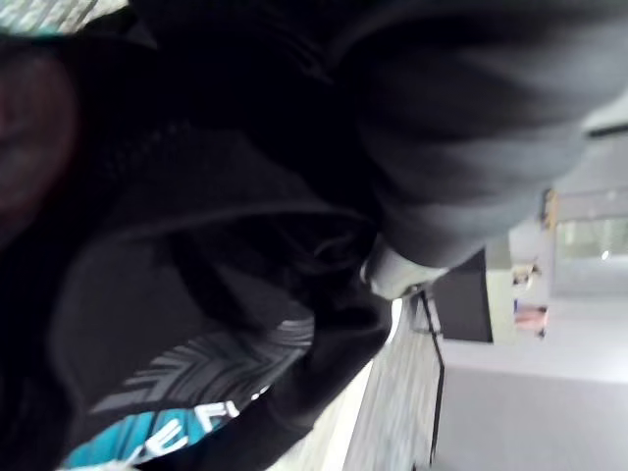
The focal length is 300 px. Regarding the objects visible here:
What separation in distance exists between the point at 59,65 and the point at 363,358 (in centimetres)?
16.8

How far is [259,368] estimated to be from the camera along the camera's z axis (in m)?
0.14

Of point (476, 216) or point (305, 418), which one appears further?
point (305, 418)

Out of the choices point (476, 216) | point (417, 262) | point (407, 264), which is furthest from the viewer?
point (407, 264)

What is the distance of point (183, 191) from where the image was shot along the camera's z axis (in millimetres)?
93

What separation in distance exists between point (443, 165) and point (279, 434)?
120 mm

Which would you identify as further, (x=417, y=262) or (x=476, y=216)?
(x=417, y=262)

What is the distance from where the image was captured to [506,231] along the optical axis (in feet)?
0.25

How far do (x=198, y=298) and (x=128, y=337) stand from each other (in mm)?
29

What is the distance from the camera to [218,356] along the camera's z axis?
12.9 cm

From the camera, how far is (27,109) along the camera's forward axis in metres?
0.09

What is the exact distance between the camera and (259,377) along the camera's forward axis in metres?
0.14

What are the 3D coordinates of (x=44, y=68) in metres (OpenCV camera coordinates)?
(-0.086, -0.054, 0.090)

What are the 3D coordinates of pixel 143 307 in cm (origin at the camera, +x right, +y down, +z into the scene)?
(-9.4, 3.4, 15.4)

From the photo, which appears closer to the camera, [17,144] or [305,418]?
[17,144]

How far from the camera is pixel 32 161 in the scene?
0.09m

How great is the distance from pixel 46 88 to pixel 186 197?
0.177 ft

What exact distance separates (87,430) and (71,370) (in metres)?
0.03

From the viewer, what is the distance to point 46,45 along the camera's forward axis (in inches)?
3.67

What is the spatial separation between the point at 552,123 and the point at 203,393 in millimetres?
154

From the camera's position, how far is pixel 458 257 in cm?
8.4

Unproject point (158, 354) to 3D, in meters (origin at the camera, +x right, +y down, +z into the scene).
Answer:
(-0.070, 0.047, 0.125)

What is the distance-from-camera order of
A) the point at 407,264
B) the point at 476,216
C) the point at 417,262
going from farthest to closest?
the point at 407,264, the point at 417,262, the point at 476,216
